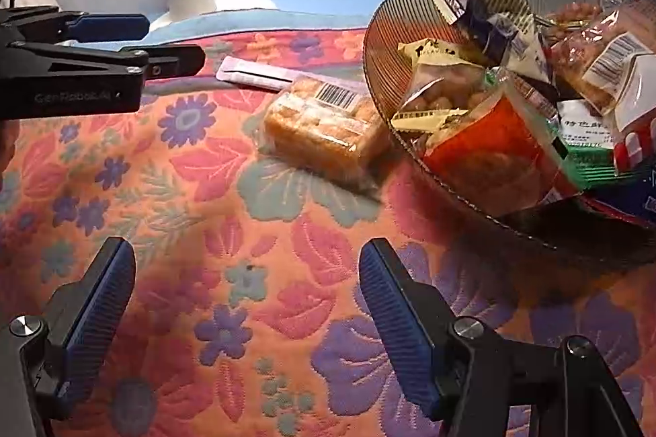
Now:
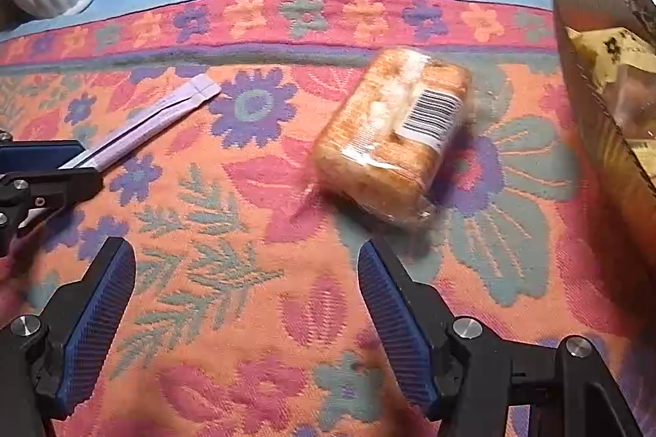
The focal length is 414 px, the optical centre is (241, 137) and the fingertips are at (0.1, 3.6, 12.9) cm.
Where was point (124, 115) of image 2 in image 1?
[102, 134]
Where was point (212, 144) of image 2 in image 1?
[161, 146]
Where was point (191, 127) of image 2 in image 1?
[147, 137]
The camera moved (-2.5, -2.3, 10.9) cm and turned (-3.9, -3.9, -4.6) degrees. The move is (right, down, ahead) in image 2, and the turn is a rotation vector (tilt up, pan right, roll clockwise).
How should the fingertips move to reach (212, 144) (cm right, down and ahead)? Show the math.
In image 1: (161, 146)
Lens distortion: small
Corrected for the turn = (161, 146) rotated by (3.9, 3.9, 4.6) degrees = (190, 113)
Disparity in y = 113 − 144 = -31 px
Pixels from centre = 113 − 137 = -24 px
Depth = (focal length × move down − pixels from centre × move ahead) / disparity = (414 × (-2.3) − (-24) × 10.9) / (-31) = (-952.2 − (-261.6)) / (-31) = -690.6 / (-31) = 22.3 cm
Right of the camera = (x − centre x) × depth / focal length = (212 − 241) × 22.3 / 414 = -1.6 cm
Down from the camera = (y − centre y) × depth / focal length = (144 − 137) × 22.3 / 414 = 0.4 cm
Offset = (right, down, depth) − fingertips = (-1.6, 0.4, 22.3) − (0.1, 3.6, 12.9) = (-1.7, -3.2, 9.4) cm
Is that point where the fingertips would close? no
